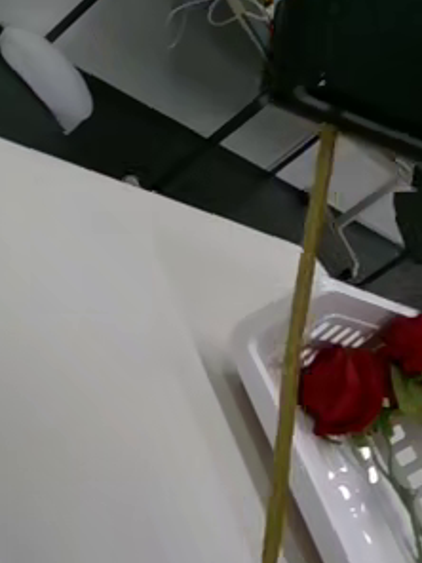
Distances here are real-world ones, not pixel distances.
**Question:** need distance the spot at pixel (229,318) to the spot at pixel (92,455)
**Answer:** 0.286 m

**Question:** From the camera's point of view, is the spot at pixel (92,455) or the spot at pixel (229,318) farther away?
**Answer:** the spot at pixel (229,318)

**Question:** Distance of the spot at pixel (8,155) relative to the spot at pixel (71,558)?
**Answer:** 0.320 m

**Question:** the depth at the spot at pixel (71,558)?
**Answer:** 0.422 m

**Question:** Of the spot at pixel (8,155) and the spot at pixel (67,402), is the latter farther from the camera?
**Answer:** no

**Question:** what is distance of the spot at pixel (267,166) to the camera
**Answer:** 3.736 m

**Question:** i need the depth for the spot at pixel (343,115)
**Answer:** 0.119 m

